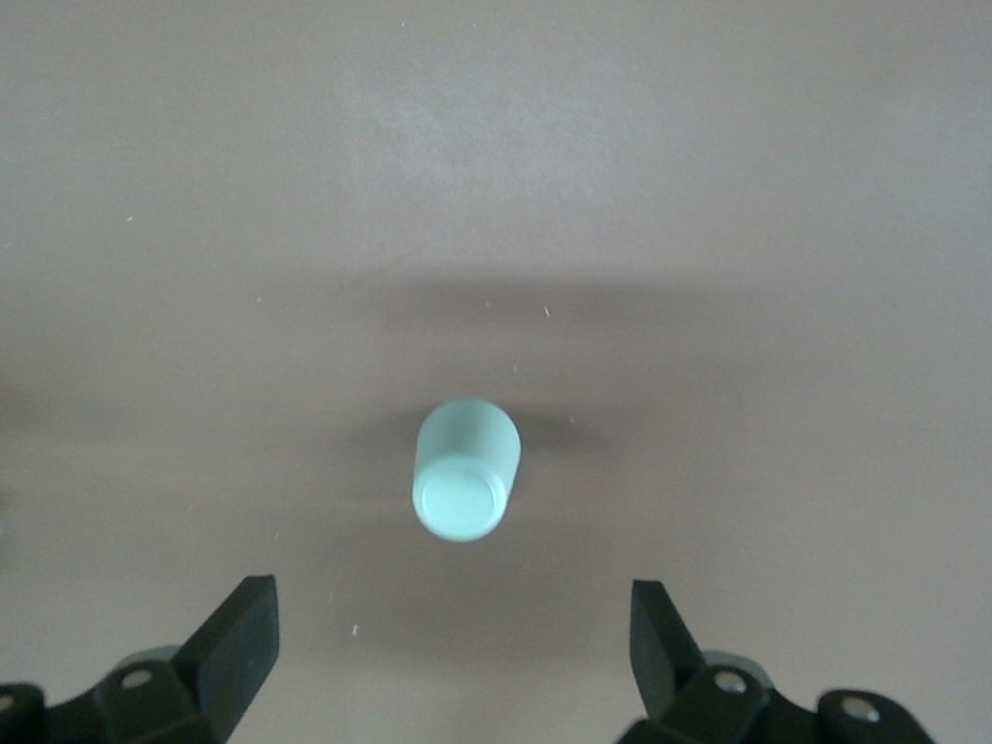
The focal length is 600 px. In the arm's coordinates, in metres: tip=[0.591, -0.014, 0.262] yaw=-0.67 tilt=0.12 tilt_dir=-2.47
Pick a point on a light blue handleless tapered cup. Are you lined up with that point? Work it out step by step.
Light blue handleless tapered cup: pixel (470, 440)
Going straight down, the gripper lands at: (490, 371)
Offset right in the image ~ -0.011 m
Offset up in the image ~ -0.031 m
Image right, in the arm's axes = (cos(yaw), sin(yaw)) = (cos(-0.67), sin(-0.67)) = (0.784, -0.621)
Image up, in the arm's axes = (-sin(yaw), cos(yaw)) = (0.621, 0.784)
Move = offset right * image right + offset up * image up = -0.011 * (0.784, -0.621) + (-0.031) * (0.621, 0.784) = (-0.028, -0.017) m
New position = tip + move = (0.591, -0.014) + (-0.028, -0.017) = (0.563, -0.031) m
Length of the move = sqrt((-0.028)**2 + (-0.017)**2) = 0.033 m
Lined up (within 0.02 m)? 0.033 >= 0.02, so no
